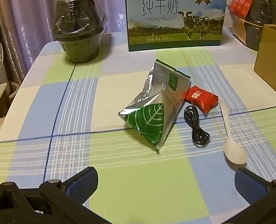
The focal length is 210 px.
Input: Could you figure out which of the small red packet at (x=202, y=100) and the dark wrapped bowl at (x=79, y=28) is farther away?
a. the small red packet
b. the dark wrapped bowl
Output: b
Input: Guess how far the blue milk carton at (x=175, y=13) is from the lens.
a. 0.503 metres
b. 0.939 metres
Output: a
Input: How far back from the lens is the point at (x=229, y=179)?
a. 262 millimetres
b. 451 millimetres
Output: a
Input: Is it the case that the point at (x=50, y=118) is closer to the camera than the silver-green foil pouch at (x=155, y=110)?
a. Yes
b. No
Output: b
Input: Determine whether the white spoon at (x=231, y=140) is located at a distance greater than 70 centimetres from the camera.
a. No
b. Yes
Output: a
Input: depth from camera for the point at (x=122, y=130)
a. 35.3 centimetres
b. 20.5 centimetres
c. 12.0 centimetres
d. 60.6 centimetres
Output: a
